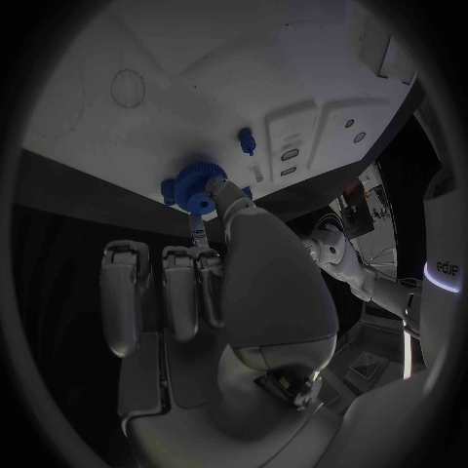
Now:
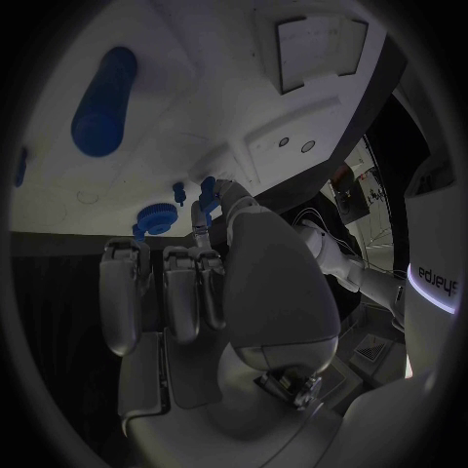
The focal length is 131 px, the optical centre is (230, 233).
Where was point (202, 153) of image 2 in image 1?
[291, 97]
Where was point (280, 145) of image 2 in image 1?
[345, 125]
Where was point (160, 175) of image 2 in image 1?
[240, 99]
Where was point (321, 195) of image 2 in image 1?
[328, 207]
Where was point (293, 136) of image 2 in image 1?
[356, 121]
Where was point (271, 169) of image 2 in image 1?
[326, 151]
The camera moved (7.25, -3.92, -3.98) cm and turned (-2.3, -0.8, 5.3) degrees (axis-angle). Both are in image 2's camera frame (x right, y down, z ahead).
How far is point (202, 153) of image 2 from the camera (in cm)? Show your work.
Match in image 1: (291, 97)
Lens distortion: too large to triangulate
Estimated depth: about 11.8 cm
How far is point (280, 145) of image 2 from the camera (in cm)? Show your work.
Match in image 1: (345, 125)
Lens distortion: too large to triangulate
Estimated depth: about 13.4 cm
